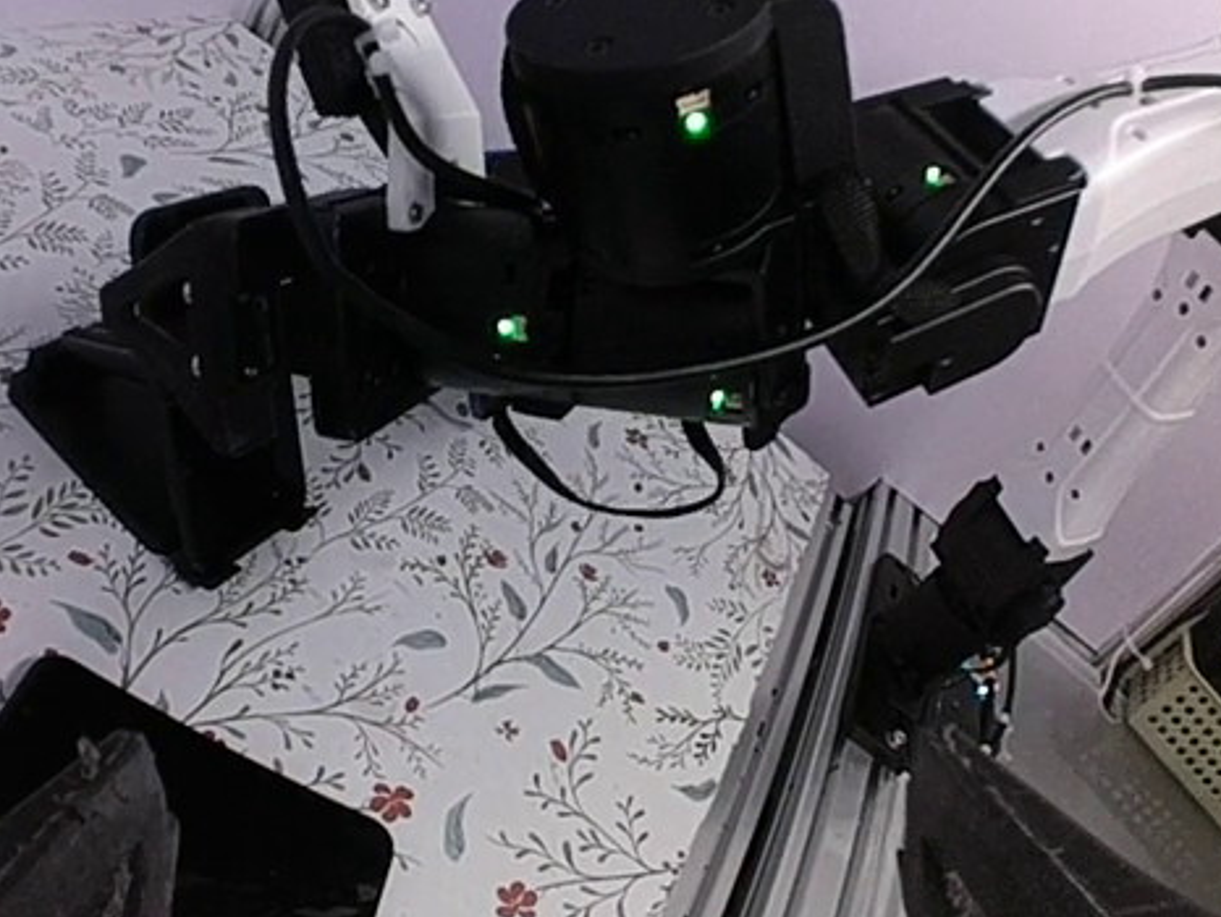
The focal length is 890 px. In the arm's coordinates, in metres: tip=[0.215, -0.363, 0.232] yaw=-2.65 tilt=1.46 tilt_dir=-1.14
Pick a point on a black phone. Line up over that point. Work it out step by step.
Black phone: at (284, 865)
Spot straight below the gripper: below the image
Gap right in the image ≈ 0.020 m
Gap up in the image ≈ 0.074 m
Image right, in the arm's axes = (cos(yaw), sin(yaw)) = (cos(-2.65), sin(-2.65)) = (-0.882, -0.472)
Image up, in the arm's axes = (-sin(yaw), cos(yaw)) = (0.472, -0.882)
Move = gap right * image right + gap up * image up = 0.020 * (-0.882, -0.472) + 0.074 * (0.472, -0.882) = (0.017, -0.075) m
Target = tip + move = (0.215, -0.363) + (0.017, -0.075) = (0.232, -0.438) m
Distance to move = sqrt(0.017^2 + (-0.075)^2) = 0.077 m
Lined up before moving (within 0.02 m)? 0.077 >= 0.02, so no
